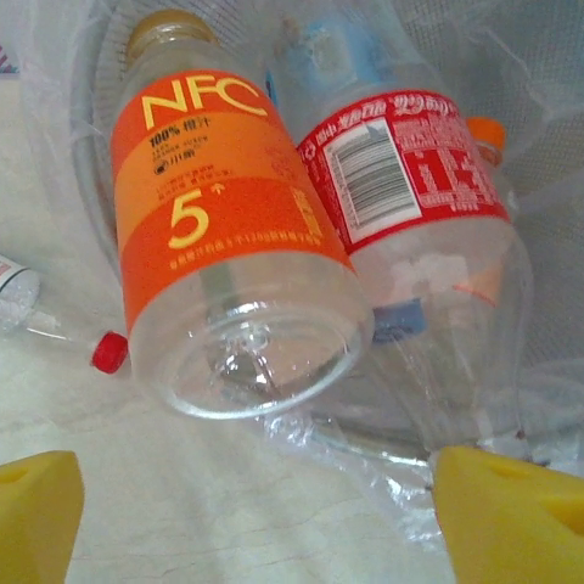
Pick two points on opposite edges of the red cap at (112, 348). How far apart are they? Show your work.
Real size ≈ 3.1 cm
Edges: (102, 370), (120, 335)
Size in the image = √((120 − 102)² + (370 − 335)²) = 39 px
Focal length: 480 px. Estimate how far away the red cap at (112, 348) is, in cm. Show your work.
Depth = focal length × real size ÷ size in the image = 480 × 3.1 ÷ 39 = 38.2 cm
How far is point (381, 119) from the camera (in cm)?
15.5
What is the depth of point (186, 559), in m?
0.384
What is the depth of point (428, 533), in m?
0.163
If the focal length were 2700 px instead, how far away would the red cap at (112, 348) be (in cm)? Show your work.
Depth = focal length × real size ÷ size in the image = 2700 × 3.1 ÷ 39 = 214.6 cm
